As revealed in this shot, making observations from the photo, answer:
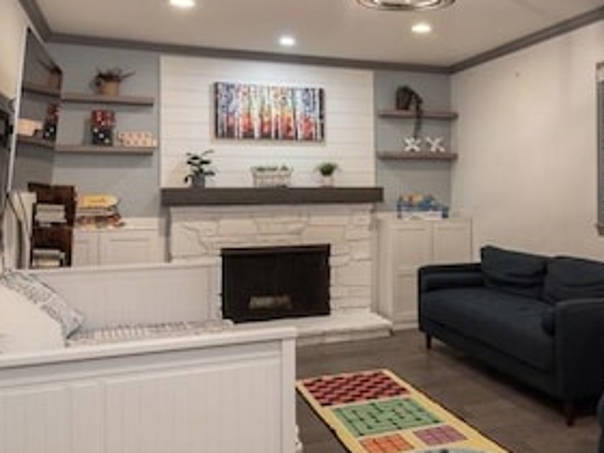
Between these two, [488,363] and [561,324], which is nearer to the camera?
[561,324]

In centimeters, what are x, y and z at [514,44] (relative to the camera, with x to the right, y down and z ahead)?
(186, -161, 537)

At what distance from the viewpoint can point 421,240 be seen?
617 cm

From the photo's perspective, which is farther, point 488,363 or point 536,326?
point 488,363

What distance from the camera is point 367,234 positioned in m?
6.35

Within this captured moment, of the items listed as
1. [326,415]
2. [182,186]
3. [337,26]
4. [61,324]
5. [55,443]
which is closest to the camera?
[55,443]

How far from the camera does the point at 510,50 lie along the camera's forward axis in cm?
548

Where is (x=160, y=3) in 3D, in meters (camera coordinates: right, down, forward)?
(-0.93, -1.55, 4.73)

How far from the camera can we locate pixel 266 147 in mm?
6298

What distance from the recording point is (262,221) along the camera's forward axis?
6.15m

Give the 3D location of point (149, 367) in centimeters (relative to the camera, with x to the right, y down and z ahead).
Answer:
(-39, 38, 192)

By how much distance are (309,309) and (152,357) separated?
4.30 m

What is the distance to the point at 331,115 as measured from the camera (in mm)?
6382

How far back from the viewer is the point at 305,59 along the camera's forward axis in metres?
6.25

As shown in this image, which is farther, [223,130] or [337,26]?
[223,130]

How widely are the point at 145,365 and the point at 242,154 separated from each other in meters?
4.46

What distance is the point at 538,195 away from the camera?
516cm

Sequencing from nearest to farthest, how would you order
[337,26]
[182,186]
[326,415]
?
[326,415] → [337,26] → [182,186]

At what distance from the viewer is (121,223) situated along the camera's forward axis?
593cm

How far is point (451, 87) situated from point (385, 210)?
152 centimetres

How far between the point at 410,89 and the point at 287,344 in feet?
16.5

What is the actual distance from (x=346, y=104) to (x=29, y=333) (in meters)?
4.18

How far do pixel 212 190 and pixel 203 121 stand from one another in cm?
67
